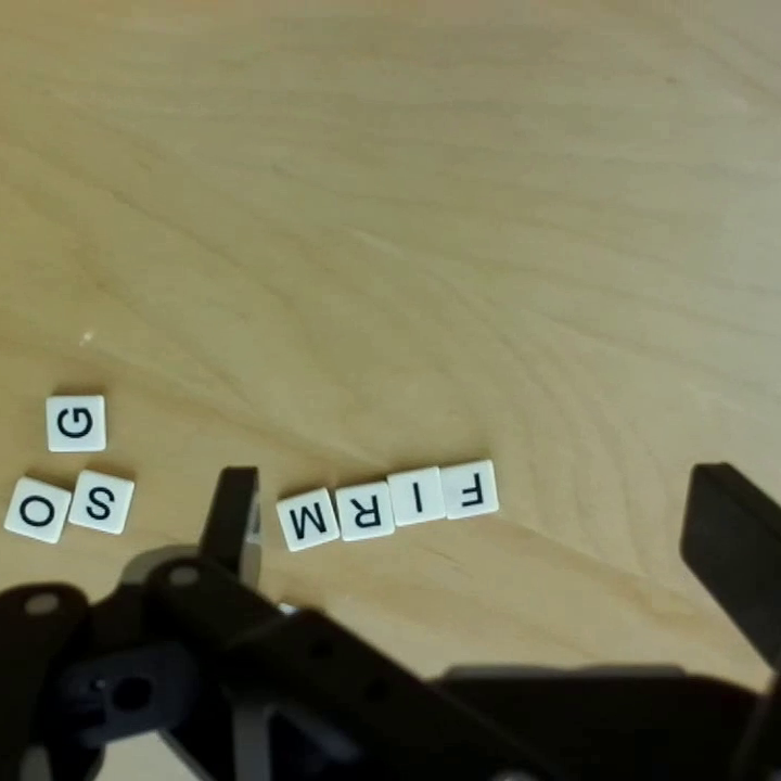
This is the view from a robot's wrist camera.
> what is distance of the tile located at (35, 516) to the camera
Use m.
Approx. 0.272 meters.
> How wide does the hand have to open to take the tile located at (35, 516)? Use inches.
Approx. 0.8 inches.
